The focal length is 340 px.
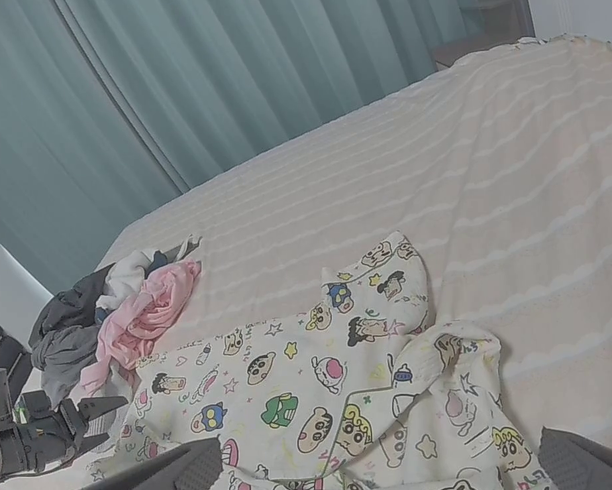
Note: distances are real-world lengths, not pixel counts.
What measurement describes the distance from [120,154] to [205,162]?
47.4 centimetres

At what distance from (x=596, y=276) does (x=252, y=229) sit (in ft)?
2.351

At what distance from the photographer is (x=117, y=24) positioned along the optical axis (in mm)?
1346

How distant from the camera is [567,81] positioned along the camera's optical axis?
0.463 m

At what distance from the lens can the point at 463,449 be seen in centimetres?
25.2

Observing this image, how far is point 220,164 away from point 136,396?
1.367 meters

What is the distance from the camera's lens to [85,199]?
1919 mm

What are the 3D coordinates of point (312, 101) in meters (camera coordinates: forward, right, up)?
(1.514, 0.015, 0.648)

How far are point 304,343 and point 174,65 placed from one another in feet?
4.919

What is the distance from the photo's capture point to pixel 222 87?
150.4 centimetres

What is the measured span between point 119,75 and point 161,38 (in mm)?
285

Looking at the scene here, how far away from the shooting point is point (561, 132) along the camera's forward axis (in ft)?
1.303

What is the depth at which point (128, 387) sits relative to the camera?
23.06 inches

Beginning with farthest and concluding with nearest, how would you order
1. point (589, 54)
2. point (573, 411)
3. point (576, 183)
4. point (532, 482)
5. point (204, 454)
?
point (589, 54)
point (576, 183)
point (573, 411)
point (532, 482)
point (204, 454)

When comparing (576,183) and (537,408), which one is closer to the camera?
(537,408)

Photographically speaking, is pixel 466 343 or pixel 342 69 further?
pixel 342 69

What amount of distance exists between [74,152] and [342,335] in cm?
196.8

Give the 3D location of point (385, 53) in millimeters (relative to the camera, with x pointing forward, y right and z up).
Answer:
(1367, 317, 839)

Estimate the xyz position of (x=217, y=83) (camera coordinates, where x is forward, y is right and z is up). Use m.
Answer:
(1.495, -0.415, 0.723)

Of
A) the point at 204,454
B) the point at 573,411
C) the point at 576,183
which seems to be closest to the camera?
the point at 204,454

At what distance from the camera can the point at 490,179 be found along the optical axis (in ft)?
1.589

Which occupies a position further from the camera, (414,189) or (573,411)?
(414,189)

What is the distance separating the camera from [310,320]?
1.579ft
